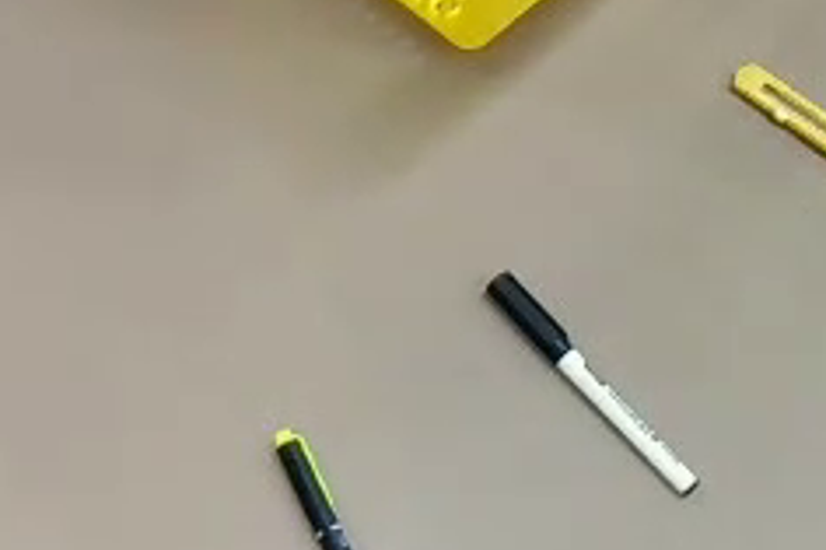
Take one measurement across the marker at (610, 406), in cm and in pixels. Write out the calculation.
Physical span ~ 13.7 cm
Edge pixels: (494, 278), (687, 491)
Apparent span = sqrt((687 - 494)**2 + (491 - 278)**2) = 287 px
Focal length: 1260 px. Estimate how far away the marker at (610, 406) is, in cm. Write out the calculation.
Distance = focal length * physical span / apparent span = 1260 * 13.7 / 287 = 60.1 cm
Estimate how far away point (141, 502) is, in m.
0.511
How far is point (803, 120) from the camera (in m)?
0.723
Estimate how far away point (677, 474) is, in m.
0.592
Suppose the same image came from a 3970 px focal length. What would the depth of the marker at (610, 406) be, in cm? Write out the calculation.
Distance = focal length * physical span / apparent span = 3970 * 13.7 / 287 = 189.5 cm
